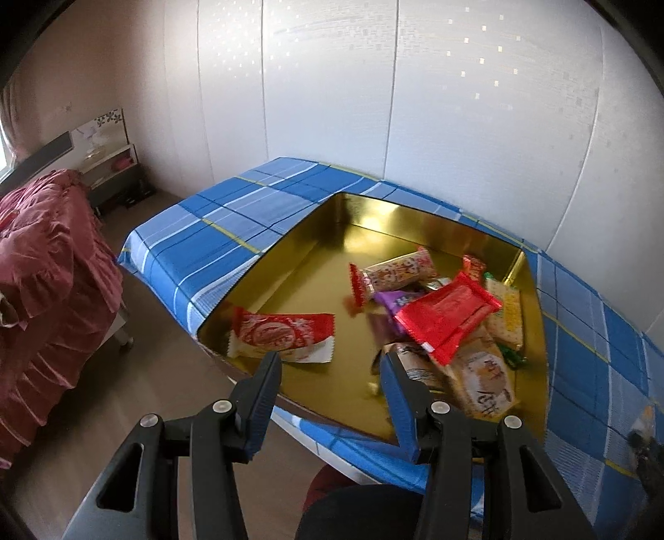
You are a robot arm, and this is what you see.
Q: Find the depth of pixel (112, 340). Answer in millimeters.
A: From where the picture was taken, pixel (112, 340) is about 667 mm away.
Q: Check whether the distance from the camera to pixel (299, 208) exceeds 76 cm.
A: no
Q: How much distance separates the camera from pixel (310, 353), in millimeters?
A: The estimated depth of pixel (310, 353) from the camera is 208 mm.
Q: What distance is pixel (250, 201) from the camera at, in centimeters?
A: From the lens, pixel (250, 201) is about 43.3 cm away.
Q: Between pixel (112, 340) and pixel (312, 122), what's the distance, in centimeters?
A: Measured point to point, pixel (112, 340) and pixel (312, 122) are 96.9 cm apart.
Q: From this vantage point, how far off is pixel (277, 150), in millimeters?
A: The distance from the camera to pixel (277, 150) is 660 mm.
